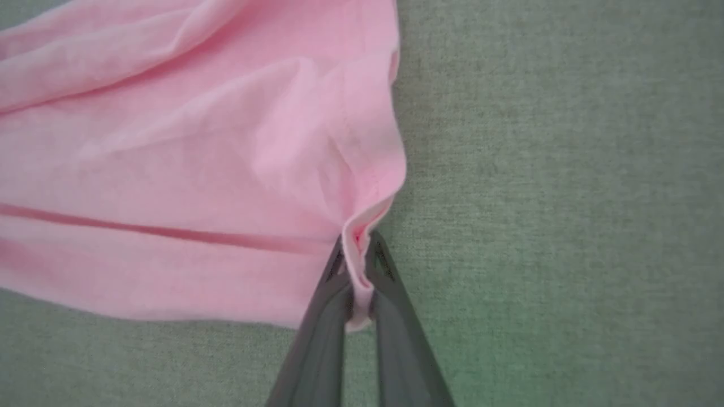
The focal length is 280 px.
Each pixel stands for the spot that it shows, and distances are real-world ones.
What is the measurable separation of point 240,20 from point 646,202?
172mm

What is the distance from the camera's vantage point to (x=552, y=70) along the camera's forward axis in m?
0.101

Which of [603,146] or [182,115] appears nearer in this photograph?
[603,146]

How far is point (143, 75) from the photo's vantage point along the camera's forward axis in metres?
0.128

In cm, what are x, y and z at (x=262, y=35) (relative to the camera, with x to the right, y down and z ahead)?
(-4.3, -8.3, 11.9)

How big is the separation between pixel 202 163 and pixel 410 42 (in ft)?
0.325

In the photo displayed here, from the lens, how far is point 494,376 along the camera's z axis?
9.6 centimetres

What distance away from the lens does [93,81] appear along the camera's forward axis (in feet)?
0.420

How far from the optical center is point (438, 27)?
10.9cm

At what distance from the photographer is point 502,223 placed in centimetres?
9.7

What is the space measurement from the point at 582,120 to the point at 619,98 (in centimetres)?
1.6

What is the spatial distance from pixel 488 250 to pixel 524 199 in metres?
0.022

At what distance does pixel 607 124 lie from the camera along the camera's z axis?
9.5 cm

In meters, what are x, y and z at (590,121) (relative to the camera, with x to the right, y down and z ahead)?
(0.081, -0.037, 0.096)

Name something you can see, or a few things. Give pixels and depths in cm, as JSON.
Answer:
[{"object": "pink shorts", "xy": [169, 169], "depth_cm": 12.0}]

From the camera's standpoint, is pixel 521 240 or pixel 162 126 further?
pixel 162 126

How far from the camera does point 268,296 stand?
0.354 ft
